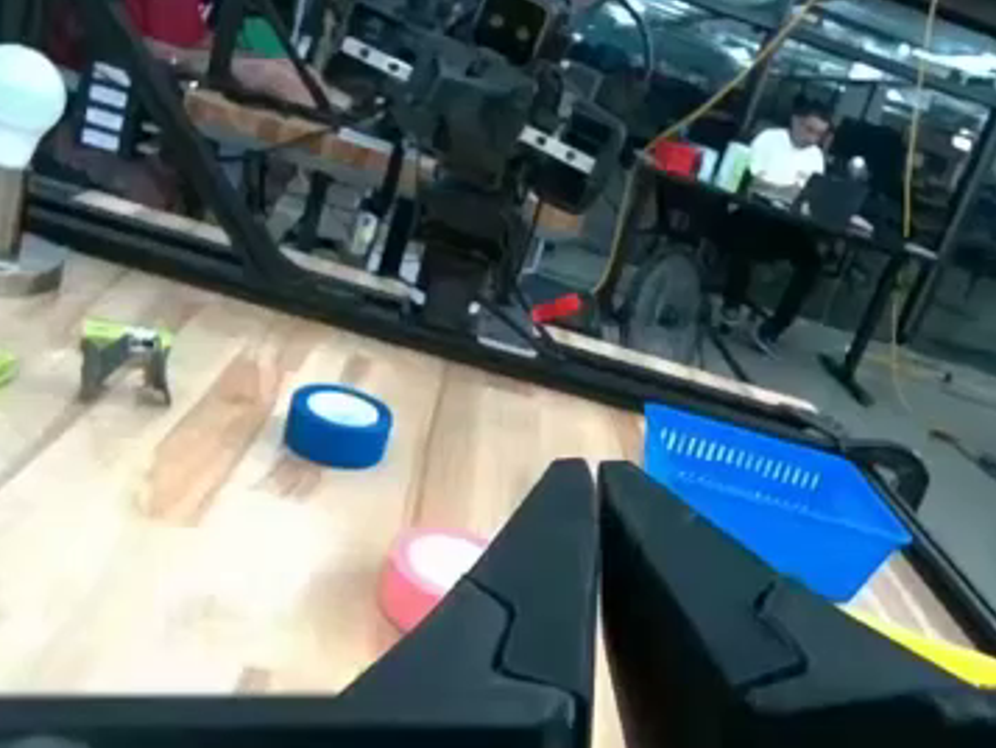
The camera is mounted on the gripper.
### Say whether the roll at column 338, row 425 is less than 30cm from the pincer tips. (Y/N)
N

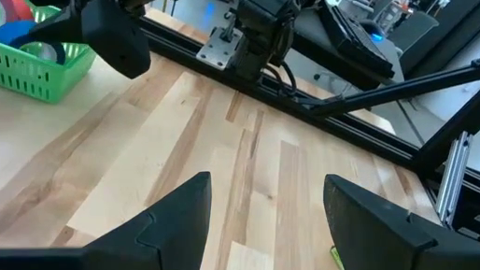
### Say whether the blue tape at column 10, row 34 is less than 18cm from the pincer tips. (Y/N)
N

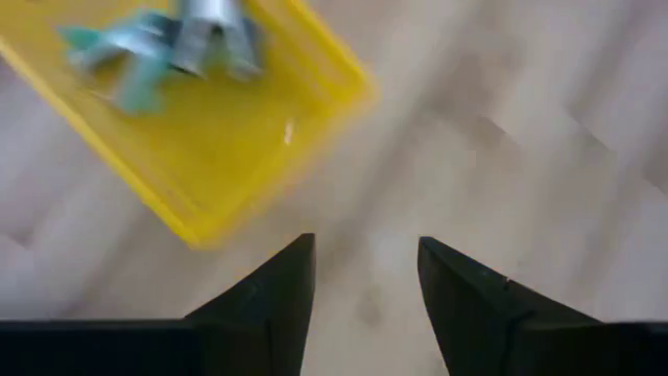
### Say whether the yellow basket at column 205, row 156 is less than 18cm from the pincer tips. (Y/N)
Y

